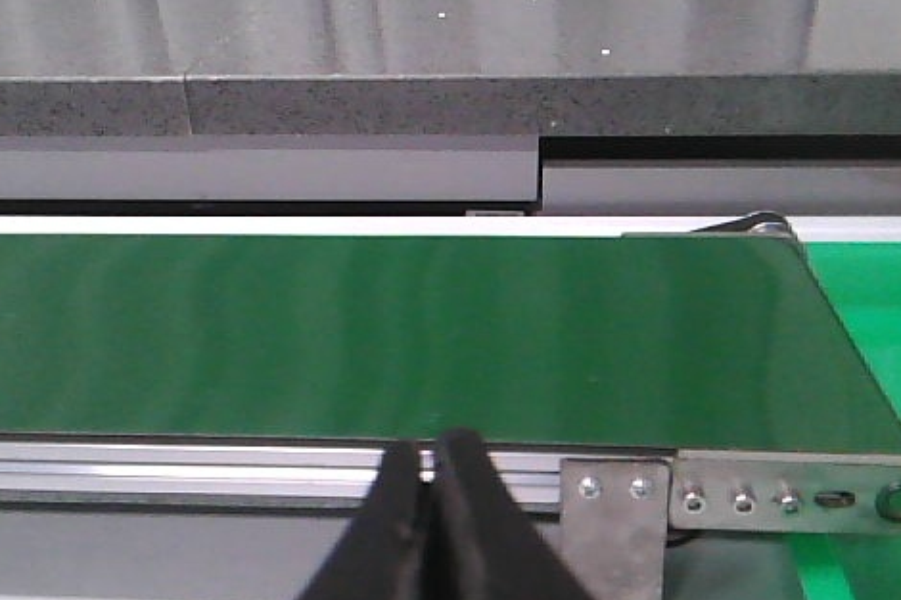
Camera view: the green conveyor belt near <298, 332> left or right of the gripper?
left
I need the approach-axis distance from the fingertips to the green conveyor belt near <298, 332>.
23.0 centimetres
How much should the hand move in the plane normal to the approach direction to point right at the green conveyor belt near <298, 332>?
left by 5.3 centimetres; down by 8.6 centimetres
